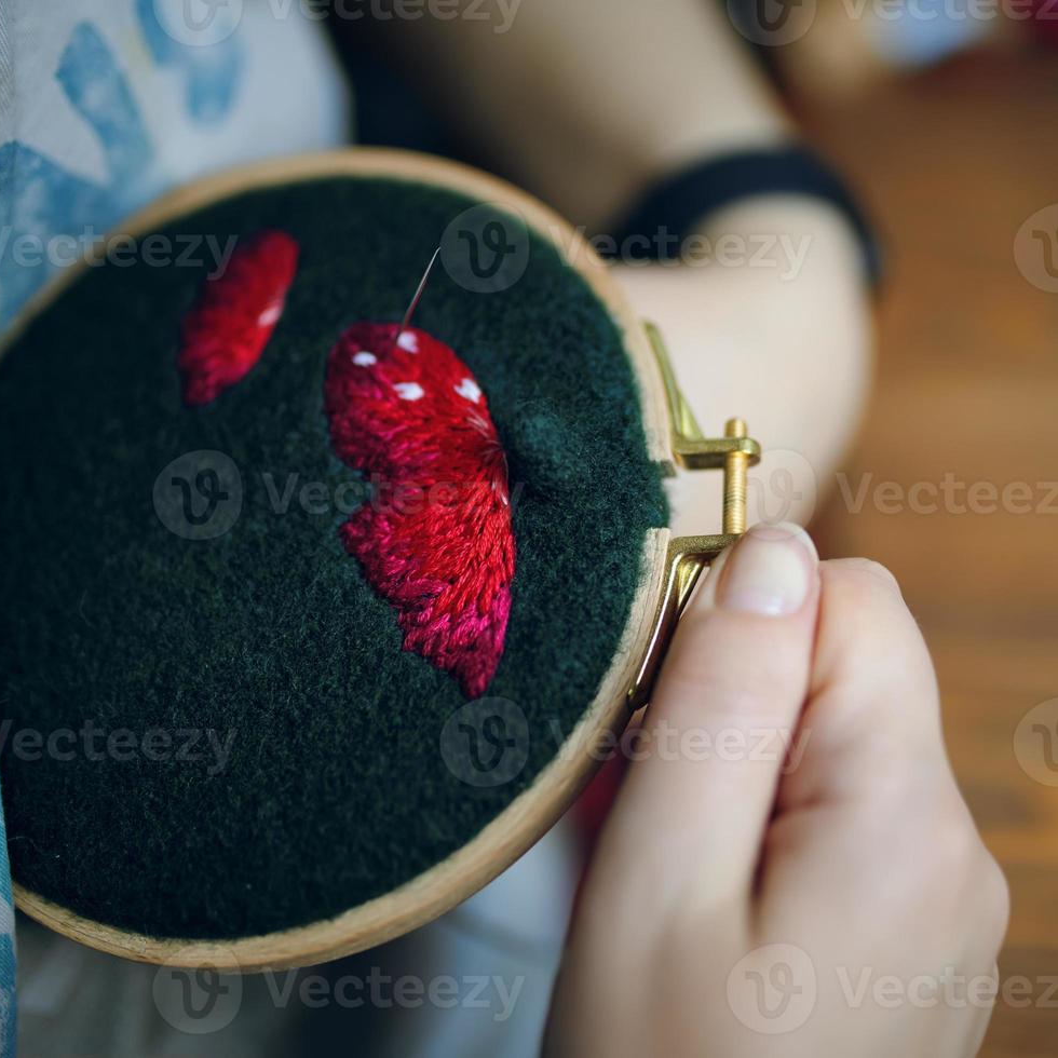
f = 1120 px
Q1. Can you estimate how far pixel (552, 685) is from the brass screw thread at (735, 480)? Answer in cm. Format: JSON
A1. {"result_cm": 4.8}

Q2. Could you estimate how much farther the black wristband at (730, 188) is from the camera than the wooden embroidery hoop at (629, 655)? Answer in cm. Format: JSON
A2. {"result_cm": 11.2}

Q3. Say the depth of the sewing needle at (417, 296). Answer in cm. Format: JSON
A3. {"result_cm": 20.9}

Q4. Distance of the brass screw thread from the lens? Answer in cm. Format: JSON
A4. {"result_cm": 19.3}

